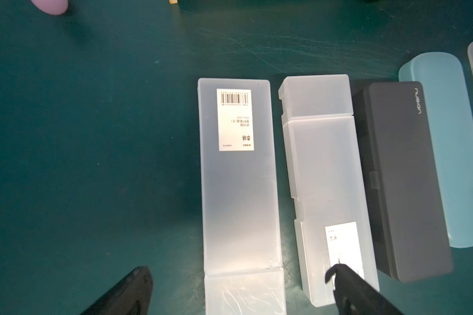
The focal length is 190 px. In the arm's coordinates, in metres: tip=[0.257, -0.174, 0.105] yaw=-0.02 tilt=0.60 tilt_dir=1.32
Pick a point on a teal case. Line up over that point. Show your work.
Teal case: pixel (435, 69)
Where the gripper would land: (231, 227)
Gap right in the picture ~ 0.241 m
Gap up in the picture ~ 0.160 m
Picture right, in the arm's axes = (cos(yaw), sin(yaw)) = (cos(-0.02), sin(-0.02)) = (1.000, -0.020)
Picture up, in the arm's axes = (-sin(yaw), cos(yaw)) = (0.020, 1.000)
Move = gap right * picture right + gap up * picture up = 0.241 * (1.000, -0.020) + 0.160 * (0.020, 1.000) = (0.244, 0.155) m
Target = tip + move = (0.257, -0.174) + (0.244, 0.155) = (0.501, -0.019) m
Length of the move = sqrt(0.244**2 + 0.155**2) = 0.289 m
Lined up to begin with (within 0.02 m)? 0.289 >= 0.02, so no
